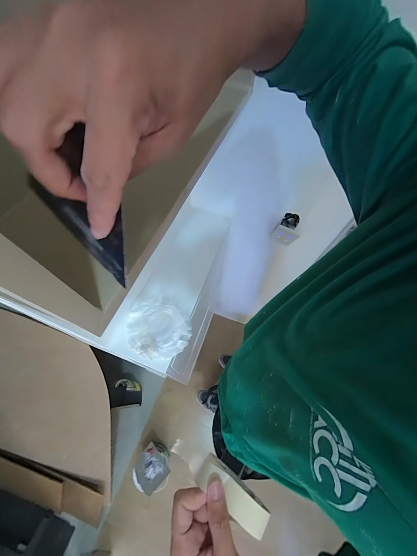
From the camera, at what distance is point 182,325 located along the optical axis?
59.0 centimetres

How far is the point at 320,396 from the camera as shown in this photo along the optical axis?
21.5cm

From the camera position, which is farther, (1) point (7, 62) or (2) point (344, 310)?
(2) point (344, 310)

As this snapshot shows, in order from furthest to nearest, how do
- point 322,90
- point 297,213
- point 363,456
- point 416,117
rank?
point 297,213
point 322,90
point 416,117
point 363,456

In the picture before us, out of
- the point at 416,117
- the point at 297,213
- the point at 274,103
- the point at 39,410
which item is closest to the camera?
the point at 416,117

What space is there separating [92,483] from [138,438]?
30.5 centimetres

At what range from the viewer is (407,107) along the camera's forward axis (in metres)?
0.198

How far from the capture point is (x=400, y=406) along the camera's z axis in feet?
0.512

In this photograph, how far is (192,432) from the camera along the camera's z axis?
138.9cm

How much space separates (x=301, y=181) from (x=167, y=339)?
605 millimetres

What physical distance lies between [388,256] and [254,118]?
15.34 inches

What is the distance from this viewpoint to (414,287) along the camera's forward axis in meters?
0.183

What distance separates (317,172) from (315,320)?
47.6cm

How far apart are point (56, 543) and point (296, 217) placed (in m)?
2.052

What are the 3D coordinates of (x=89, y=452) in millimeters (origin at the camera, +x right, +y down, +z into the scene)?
(-623, 916, 1052)

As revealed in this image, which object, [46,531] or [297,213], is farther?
[46,531]

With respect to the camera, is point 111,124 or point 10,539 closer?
point 111,124

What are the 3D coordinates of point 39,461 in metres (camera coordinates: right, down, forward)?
(-0.912, 0.993, 1.085)

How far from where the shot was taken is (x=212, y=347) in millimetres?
1640

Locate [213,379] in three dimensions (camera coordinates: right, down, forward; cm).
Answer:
(4.0, 81.5, 160.6)

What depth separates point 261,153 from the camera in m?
0.526

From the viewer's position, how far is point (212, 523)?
0.667 ft

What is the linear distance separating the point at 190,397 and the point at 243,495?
4.778 ft
